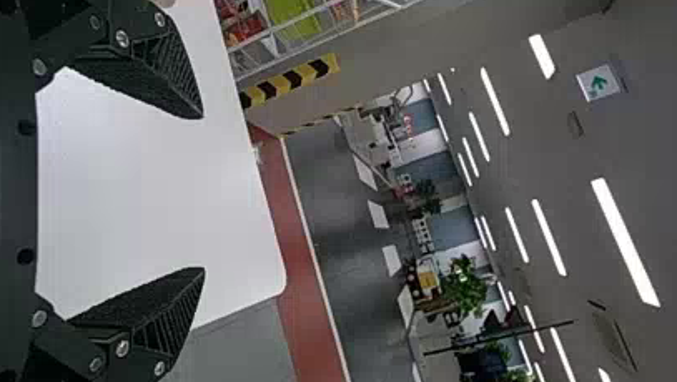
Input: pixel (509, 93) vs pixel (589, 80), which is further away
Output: Between pixel (509, 93) and pixel (589, 80), the more distant from the lens is pixel (509, 93).
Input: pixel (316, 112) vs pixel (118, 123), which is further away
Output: Between pixel (316, 112) and pixel (118, 123), the more distant from the lens is pixel (316, 112).
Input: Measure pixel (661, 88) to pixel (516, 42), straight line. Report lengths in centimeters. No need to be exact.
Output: The segment joining pixel (661, 88) and pixel (516, 42) has a length of 96 cm.
